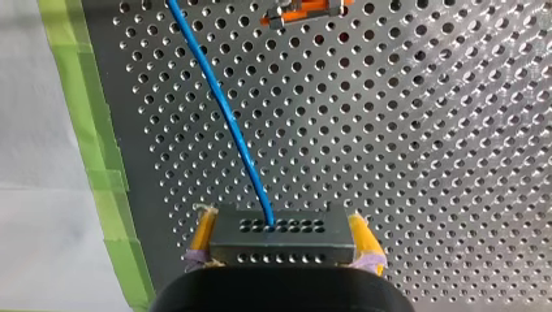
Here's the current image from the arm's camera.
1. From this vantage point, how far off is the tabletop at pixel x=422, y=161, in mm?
363 millimetres.
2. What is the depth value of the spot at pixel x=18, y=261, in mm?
501 millimetres.
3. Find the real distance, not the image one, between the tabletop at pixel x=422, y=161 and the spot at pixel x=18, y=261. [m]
0.500 metres.
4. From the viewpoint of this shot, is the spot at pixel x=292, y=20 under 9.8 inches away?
Yes.
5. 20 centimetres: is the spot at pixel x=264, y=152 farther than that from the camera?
Yes.
